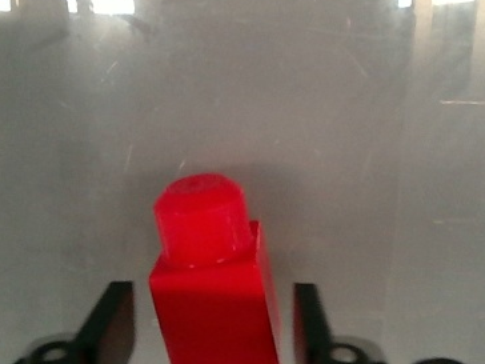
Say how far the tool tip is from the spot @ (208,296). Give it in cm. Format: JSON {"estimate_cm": 3.4}
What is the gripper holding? It doesn't appear to be holding anything; a red object sits between its open fingers.
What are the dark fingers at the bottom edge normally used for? They are used for gripping and picking up objects.
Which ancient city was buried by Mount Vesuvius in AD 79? Pompeii.
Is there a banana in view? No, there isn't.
